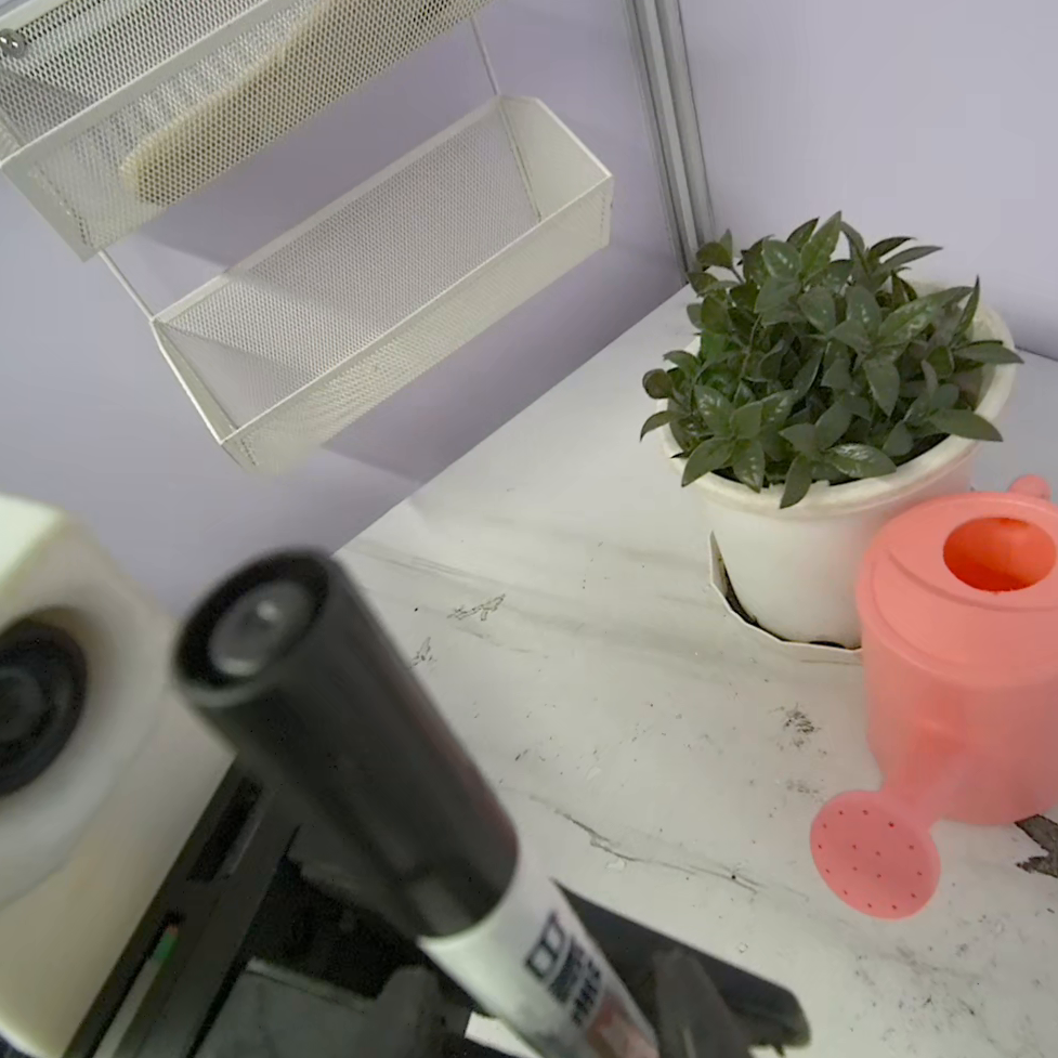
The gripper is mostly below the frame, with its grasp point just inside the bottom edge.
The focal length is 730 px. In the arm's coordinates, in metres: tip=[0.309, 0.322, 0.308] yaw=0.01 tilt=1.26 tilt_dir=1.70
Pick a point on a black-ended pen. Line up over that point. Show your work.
Black-ended pen: at (532, 954)
Spot straight below the gripper: (530, 1001)
Error right in the image ~ 0.007 m
Error up in the image ~ -0.002 m
Image right, in the arm's axes = (cos(yaw), sin(yaw)) = (cos(0.01), sin(0.01)) = (1.000, 0.010)
Image up, in the arm's axes = (-sin(yaw), cos(yaw)) = (-0.010, 1.000)
Move = error right * image right + error up * image up = 0.007 * (1.000, 0.010) + (-0.002) * (-0.010, 1.000) = (0.007, -0.002) m
New position = tip + move = (0.309, 0.322) + (0.007, -0.002) = (0.316, 0.320) m
Distance to move = sqrt(0.007**2 + (-0.002)**2) = 0.007 m
Lined up before the move (within 0.02 m)? 0.007 < 0.02, so yes
